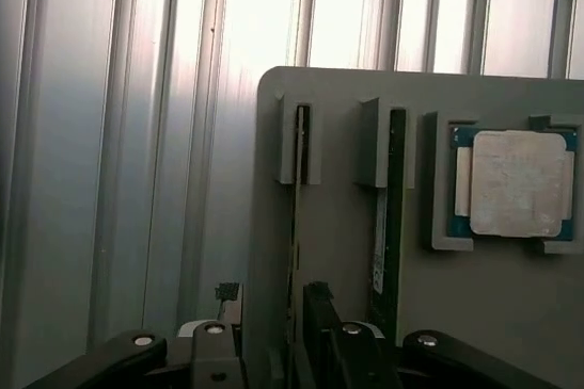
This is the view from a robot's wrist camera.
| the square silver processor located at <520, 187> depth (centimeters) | 17.0 |
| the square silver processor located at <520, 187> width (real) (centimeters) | 4.1 |
